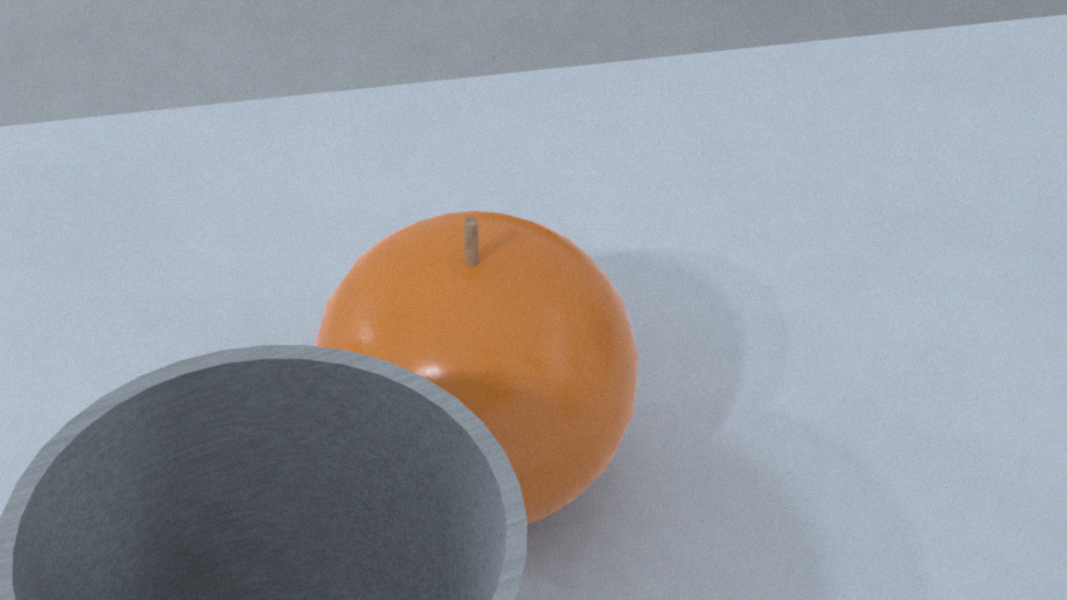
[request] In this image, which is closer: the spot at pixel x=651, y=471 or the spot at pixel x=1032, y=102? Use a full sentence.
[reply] Between the spot at pixel x=1032, y=102 and the spot at pixel x=651, y=471, the nearer to the camera turns out to be the spot at pixel x=651, y=471.
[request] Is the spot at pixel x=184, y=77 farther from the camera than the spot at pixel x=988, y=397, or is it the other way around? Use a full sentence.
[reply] Comparing how far the spot at pixel x=184, y=77 and the spot at pixel x=988, y=397 are from the camera, the farther is the spot at pixel x=184, y=77.
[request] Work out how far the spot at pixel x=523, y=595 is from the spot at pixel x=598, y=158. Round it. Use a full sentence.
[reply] The spot at pixel x=523, y=595 and the spot at pixel x=598, y=158 sit about 13cm from each other.
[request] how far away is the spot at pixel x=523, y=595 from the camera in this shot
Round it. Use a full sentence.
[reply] The spot at pixel x=523, y=595 has a depth from the camera of 40cm.
